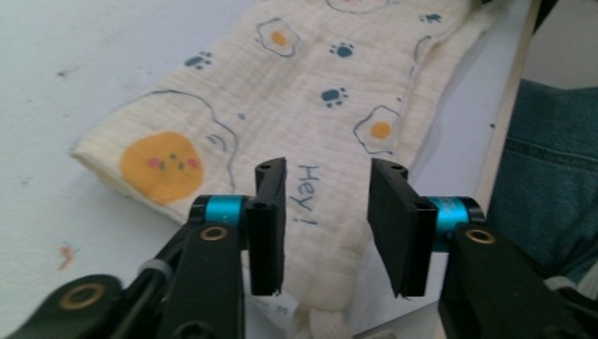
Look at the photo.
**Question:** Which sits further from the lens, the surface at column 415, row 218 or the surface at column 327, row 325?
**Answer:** the surface at column 327, row 325

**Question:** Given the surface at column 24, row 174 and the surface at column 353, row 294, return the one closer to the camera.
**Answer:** the surface at column 353, row 294

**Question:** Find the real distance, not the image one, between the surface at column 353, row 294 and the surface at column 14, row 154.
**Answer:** 19.3 centimeters

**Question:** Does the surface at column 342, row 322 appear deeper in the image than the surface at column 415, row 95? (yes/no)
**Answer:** no

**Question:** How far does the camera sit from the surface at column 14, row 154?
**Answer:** 16.8 centimeters

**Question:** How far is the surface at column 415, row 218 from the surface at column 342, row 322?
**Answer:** 6.8 centimeters

